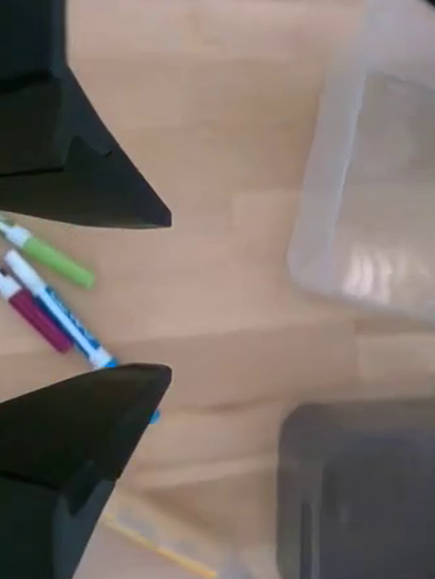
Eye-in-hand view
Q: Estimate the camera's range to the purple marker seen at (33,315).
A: roughly 10.1 inches
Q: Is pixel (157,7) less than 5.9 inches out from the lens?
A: no
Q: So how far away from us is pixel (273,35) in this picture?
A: roughly 11.3 inches
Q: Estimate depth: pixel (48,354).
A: roughly 10.4 inches
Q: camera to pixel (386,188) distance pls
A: roughly 12.1 inches
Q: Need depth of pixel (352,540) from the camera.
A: roughly 12.1 inches
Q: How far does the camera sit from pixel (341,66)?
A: roughly 10.9 inches
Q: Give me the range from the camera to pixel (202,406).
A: roughly 11.2 inches
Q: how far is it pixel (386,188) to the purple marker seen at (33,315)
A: roughly 10.2 inches
